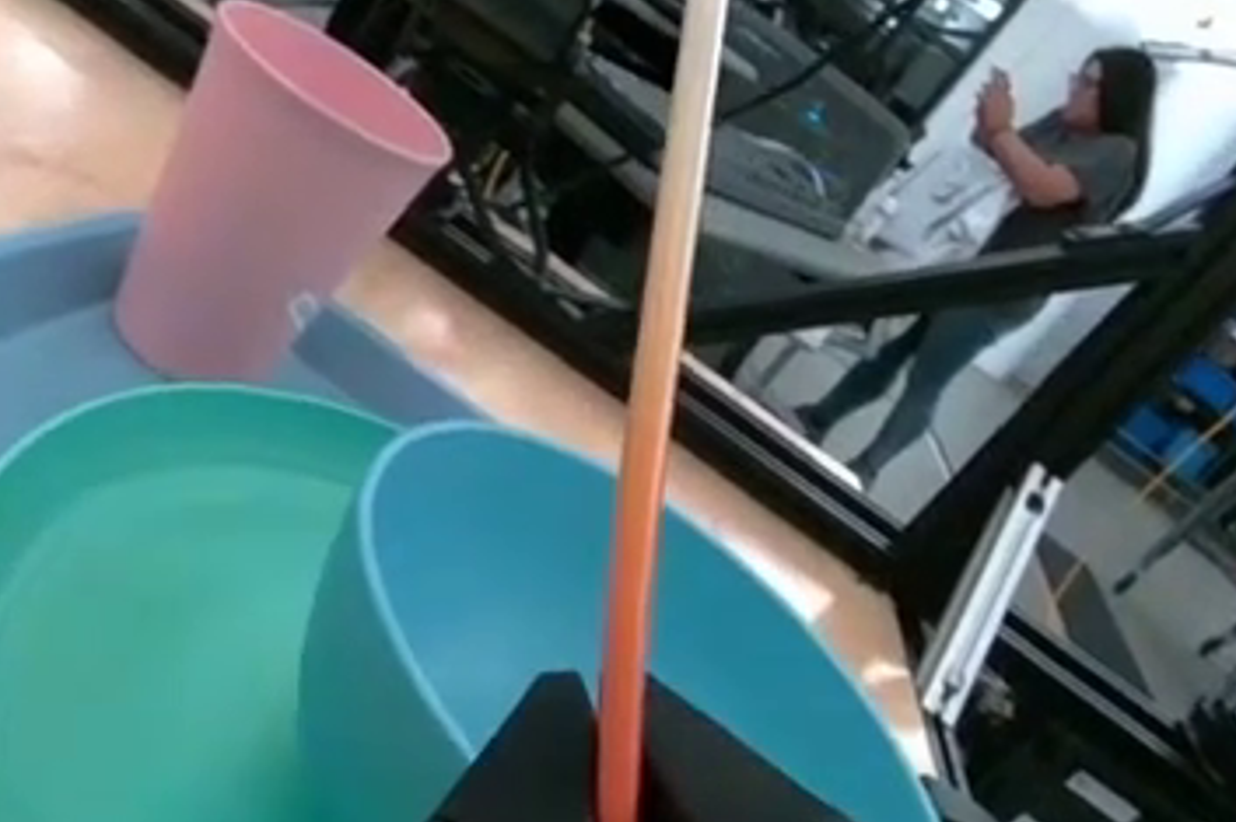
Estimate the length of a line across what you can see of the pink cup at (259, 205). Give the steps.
Physical span ≈ 6.7 cm
Opposite edges: (166, 172), (374, 246)
Span in the image = sqrt((374 - 166)^2 + (246 - 172)^2) = 221 px
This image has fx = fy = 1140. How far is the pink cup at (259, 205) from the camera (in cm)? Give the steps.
Distance = focal length * physical span / span in the image = 1140 * 6.7 / 221 = 34.6 cm
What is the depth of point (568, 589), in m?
0.300
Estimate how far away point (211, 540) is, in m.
0.299
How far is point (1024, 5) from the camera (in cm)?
390.2
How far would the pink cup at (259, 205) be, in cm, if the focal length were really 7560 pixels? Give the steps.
Distance = focal length * physical span / span in the image = 7560 * 6.7 / 221 = 229.2 cm
